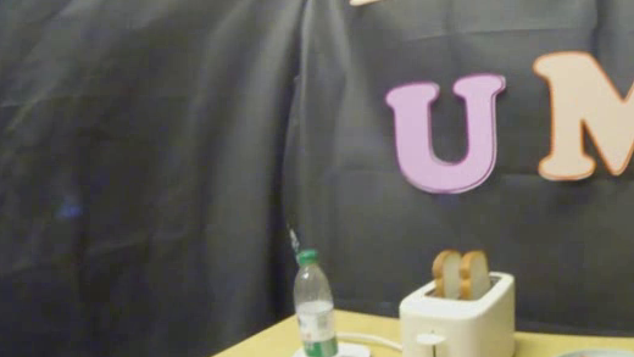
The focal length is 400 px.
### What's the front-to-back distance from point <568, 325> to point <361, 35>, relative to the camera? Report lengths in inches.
about 16.0 in

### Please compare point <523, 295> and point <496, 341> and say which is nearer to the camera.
point <496, 341>

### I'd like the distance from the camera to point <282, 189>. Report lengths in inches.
about 45.3 in

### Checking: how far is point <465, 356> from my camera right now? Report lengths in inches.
about 16.9 in

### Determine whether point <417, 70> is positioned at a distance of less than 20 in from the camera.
nope

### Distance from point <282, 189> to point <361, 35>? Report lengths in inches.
about 20.7 in

